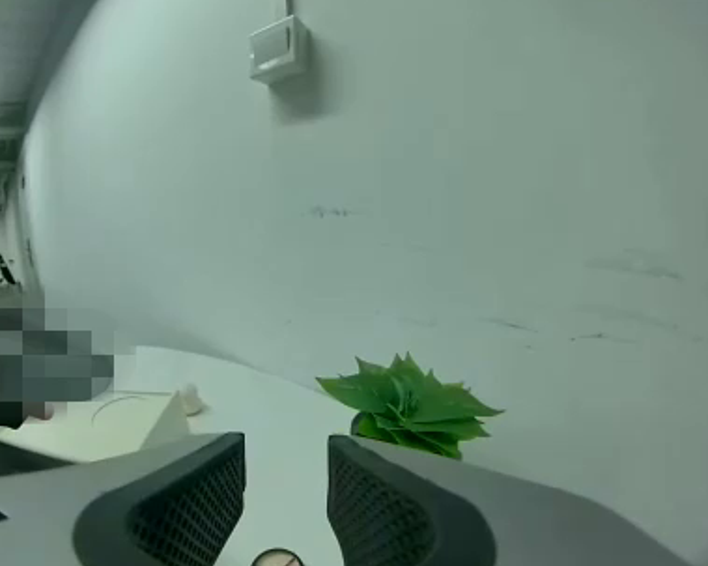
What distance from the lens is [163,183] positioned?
0.570 metres

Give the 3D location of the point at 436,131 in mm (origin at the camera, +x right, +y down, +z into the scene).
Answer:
(109, -190, 345)

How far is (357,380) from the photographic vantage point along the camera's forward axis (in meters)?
0.301

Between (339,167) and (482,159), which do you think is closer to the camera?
(482,159)

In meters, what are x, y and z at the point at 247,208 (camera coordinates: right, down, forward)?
(-0.188, -0.138, 0.480)

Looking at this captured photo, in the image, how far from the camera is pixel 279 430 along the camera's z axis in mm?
379

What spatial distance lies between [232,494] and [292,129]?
0.471 metres

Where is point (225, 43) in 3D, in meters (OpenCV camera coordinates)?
(-0.224, -0.479, 0.430)

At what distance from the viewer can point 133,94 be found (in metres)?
0.572

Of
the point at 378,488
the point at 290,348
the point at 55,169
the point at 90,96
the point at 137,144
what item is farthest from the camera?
the point at 55,169

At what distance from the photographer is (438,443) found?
0.692 ft

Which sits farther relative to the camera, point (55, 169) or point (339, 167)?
point (55, 169)

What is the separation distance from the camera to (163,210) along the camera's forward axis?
585 mm

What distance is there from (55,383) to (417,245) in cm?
38.5

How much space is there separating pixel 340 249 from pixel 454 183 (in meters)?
0.179

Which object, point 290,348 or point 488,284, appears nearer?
point 488,284

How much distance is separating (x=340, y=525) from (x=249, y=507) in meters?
0.250

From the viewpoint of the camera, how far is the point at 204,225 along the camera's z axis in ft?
1.750

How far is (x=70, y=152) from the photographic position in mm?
836

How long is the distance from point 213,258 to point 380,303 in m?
0.358

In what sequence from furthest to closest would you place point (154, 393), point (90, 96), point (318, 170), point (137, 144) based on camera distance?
point (90, 96), point (137, 144), point (318, 170), point (154, 393)

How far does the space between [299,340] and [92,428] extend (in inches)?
13.66

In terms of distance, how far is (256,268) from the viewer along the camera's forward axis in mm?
496
